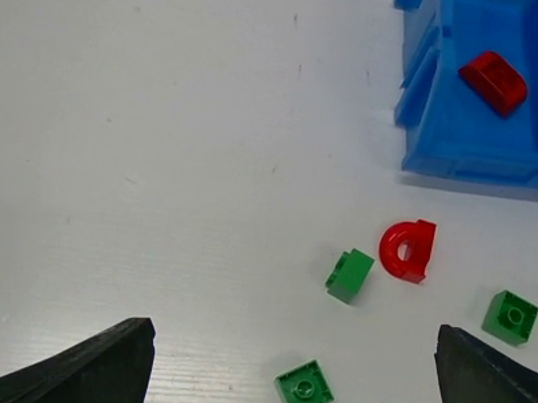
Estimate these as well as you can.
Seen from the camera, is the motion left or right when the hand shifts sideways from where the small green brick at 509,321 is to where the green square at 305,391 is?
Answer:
left
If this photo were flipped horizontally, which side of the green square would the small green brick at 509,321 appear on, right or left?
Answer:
left
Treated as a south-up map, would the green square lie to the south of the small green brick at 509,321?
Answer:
no
